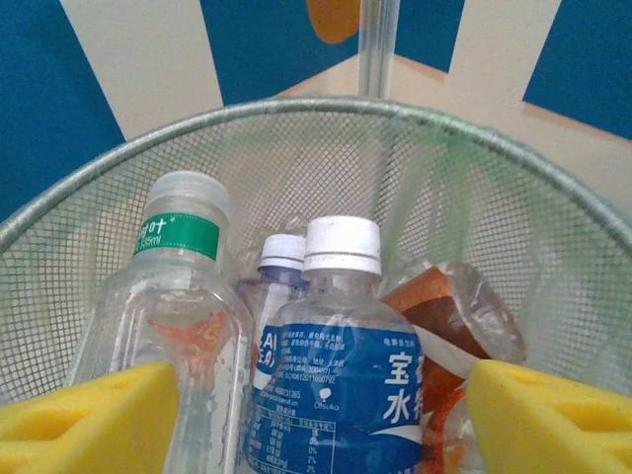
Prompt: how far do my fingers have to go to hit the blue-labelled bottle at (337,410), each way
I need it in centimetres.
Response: right: 0.4cm, down: 2.5cm, forward: 1.2cm

